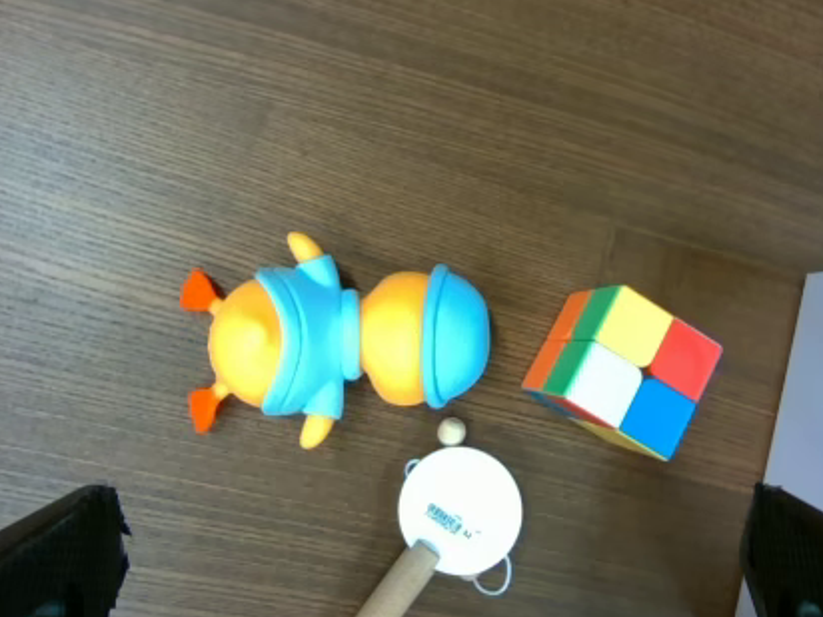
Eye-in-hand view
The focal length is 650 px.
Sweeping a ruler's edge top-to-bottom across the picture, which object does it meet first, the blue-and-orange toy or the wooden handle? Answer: the blue-and-orange toy
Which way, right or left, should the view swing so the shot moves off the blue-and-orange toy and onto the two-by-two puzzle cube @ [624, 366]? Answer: right
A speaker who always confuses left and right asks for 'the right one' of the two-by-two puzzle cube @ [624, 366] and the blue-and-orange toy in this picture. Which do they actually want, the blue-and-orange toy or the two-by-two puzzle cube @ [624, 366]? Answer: the blue-and-orange toy
